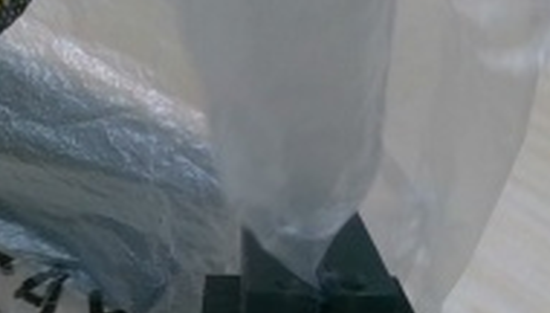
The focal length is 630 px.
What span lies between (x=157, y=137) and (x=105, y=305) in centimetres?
5.0

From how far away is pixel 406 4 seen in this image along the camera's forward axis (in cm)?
23.2

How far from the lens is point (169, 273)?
17.3 cm

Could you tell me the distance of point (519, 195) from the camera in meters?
0.221

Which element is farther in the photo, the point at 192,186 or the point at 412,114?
the point at 412,114

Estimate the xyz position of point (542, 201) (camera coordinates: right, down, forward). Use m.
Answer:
(0.092, 0.016, 0.220)

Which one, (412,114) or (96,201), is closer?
(96,201)

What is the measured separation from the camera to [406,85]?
224mm

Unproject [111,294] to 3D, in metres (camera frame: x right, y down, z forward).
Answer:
(-0.046, 0.039, 0.173)

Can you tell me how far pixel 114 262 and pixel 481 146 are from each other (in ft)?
0.442

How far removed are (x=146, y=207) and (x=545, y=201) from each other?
136 mm

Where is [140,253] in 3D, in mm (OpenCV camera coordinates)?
(-38, 28, 175)

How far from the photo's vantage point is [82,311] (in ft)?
0.563

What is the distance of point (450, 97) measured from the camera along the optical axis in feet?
0.757

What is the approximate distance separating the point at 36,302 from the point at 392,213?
11.3 cm

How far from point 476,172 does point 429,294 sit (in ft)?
0.164

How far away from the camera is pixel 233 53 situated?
19.1cm

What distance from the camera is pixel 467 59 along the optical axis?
23.9 cm

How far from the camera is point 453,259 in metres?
0.206
